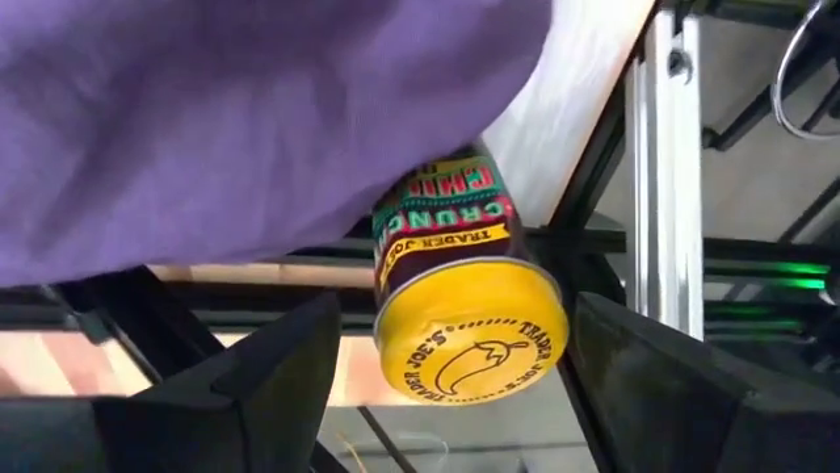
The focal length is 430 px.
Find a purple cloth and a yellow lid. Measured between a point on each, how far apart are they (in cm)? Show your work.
Purple cloth: at (248, 118), depth ≈ 11.1 cm
Yellow lid: at (470, 344), depth ≈ 11.6 cm
Offset across the image ≈ 8.4 cm
Depth offset = 11.6 - 11.1 = 0.5 cm
Total distance = √(offset across the image² + depth offset²) = √(8.4² + 0.5²) = 8.4 cm
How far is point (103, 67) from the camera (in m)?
0.108
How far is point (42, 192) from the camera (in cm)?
11.1
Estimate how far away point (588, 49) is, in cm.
18.5
